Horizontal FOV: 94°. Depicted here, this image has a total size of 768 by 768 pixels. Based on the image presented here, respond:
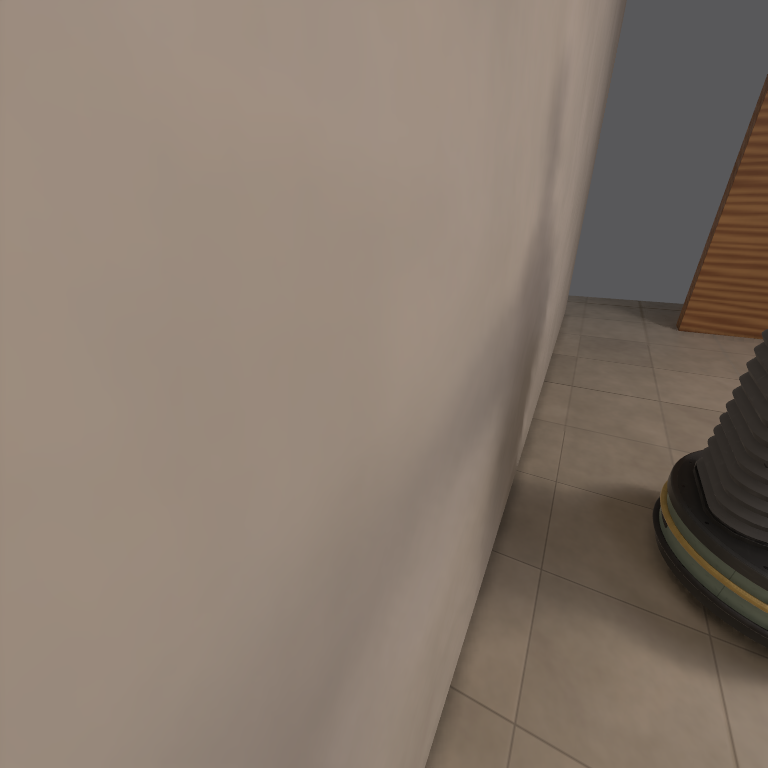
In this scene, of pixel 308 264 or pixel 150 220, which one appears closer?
pixel 150 220

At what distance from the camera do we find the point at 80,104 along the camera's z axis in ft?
0.242

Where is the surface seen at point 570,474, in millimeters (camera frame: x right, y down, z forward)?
(740, 359, 1417)

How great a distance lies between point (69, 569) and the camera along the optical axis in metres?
0.089

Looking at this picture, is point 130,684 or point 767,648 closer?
point 130,684

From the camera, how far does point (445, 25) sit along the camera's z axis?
205 millimetres

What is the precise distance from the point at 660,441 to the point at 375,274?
1.846 metres

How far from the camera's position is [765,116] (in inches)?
75.73

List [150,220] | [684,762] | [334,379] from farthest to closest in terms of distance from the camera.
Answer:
[684,762]
[334,379]
[150,220]

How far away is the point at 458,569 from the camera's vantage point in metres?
0.627

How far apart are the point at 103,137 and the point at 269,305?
0.060m

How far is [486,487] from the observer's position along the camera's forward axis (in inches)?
29.39

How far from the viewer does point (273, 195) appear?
0.121 m

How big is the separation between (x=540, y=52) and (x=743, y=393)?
37.53 inches

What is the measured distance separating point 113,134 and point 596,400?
212.5 centimetres

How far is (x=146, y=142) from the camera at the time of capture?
86mm

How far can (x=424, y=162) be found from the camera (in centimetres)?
21.5

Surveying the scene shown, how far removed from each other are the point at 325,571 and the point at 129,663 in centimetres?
10.8

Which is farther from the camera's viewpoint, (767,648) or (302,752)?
(767,648)

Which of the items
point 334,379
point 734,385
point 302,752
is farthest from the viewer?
point 734,385

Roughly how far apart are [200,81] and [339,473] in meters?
0.167

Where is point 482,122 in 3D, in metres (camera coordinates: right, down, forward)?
(0.081, -0.214, 0.293)

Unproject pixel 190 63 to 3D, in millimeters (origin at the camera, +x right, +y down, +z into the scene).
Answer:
(-49, -81, 91)
